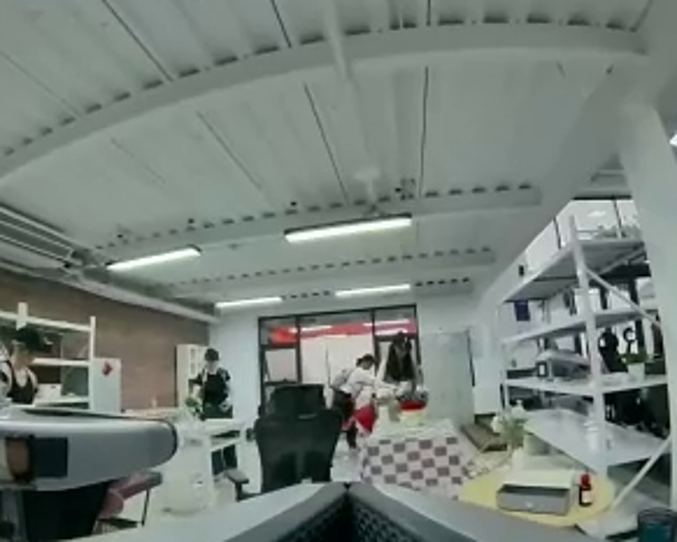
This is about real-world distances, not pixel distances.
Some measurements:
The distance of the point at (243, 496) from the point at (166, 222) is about 296 cm.
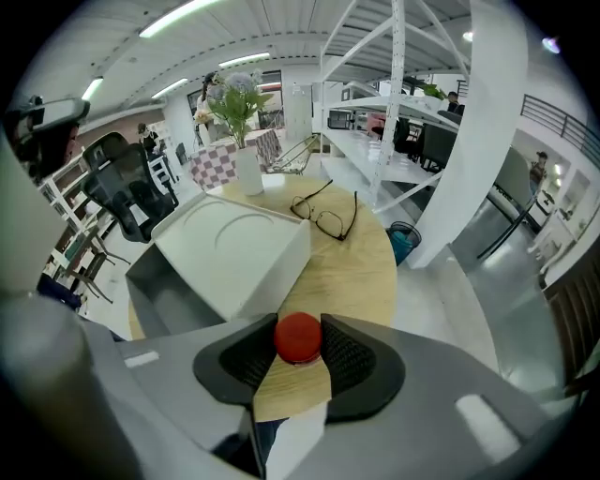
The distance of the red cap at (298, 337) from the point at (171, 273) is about 26 cm.
